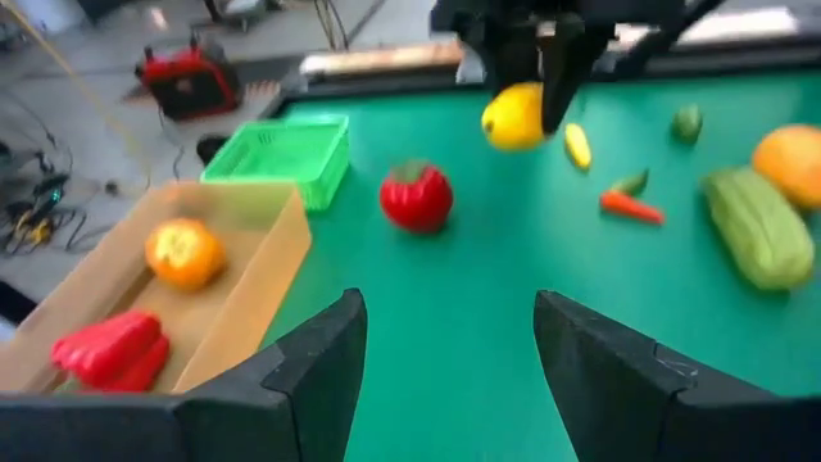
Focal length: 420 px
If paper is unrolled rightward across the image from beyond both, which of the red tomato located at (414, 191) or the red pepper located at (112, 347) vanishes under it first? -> the red pepper
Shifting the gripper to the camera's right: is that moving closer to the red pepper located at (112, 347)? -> no
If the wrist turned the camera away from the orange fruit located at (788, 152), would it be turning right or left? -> left
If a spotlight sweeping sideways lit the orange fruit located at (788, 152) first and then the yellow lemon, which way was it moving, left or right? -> left
